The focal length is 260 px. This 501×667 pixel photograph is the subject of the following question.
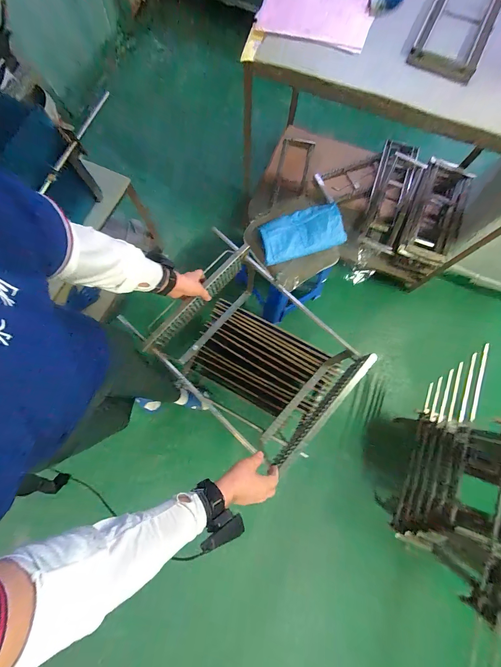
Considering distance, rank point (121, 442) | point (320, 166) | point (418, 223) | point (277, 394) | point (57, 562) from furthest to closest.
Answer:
point (320, 166), point (418, 223), point (121, 442), point (277, 394), point (57, 562)

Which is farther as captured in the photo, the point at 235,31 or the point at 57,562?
the point at 235,31

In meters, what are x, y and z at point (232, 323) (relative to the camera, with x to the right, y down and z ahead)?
(-0.068, -0.035, 0.991)

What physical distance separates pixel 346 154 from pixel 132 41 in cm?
168.4

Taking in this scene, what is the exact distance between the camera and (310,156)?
1573mm

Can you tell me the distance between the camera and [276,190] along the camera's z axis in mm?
1491

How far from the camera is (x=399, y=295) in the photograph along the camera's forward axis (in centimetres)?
145.3

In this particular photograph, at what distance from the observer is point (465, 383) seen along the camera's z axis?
3.580ft

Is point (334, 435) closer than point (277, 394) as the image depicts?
No

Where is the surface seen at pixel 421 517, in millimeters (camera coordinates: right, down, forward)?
(638, 687, 982)

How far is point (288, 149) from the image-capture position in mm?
1572

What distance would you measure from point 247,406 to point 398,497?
0.73 metres

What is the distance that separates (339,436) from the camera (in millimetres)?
1422

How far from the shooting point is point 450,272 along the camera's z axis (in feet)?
4.75

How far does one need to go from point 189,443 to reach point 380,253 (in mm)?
1367

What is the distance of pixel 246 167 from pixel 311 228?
719mm

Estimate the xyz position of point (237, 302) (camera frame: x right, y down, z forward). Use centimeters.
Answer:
(-5.1, -11.5, 99.4)

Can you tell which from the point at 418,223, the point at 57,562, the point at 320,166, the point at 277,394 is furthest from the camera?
the point at 320,166

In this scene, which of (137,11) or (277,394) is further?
(137,11)

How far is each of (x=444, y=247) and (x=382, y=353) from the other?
1.963 feet

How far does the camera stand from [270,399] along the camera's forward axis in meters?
0.94

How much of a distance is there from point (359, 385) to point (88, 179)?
1.57 meters

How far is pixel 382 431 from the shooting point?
132.8 centimetres
